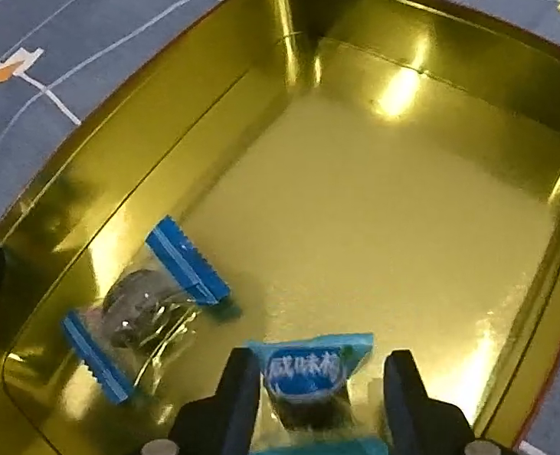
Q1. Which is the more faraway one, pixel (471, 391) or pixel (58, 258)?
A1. Pixel (58, 258) lies farther out.

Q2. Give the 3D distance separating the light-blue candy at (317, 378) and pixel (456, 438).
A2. 5.7 centimetres or so.

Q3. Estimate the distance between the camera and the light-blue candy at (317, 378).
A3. It's roughly 13.3 centimetres from the lens.

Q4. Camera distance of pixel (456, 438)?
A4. It's roughly 8.0 centimetres from the lens.

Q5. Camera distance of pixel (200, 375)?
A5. Around 16.4 centimetres.

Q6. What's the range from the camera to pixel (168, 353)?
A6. 16.9 centimetres or so.

